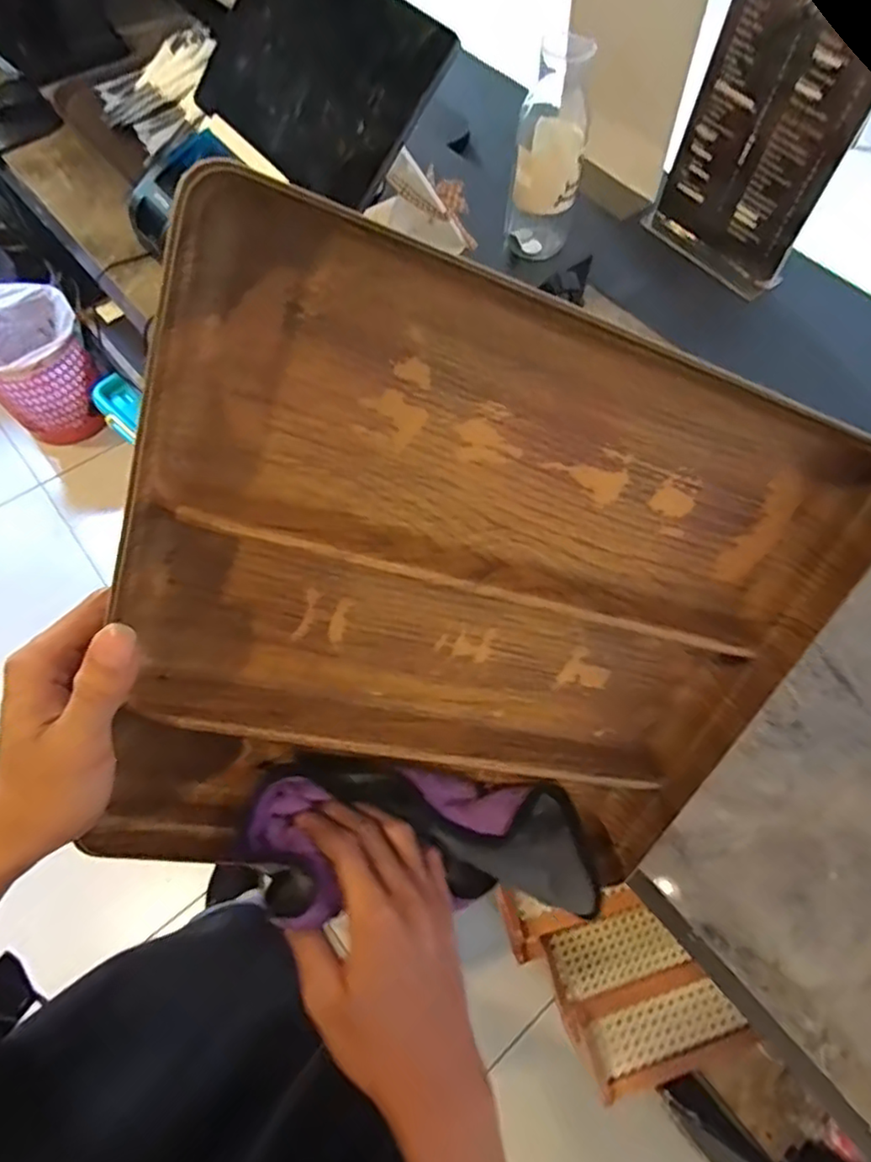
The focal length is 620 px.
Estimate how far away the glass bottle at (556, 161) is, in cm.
64.6
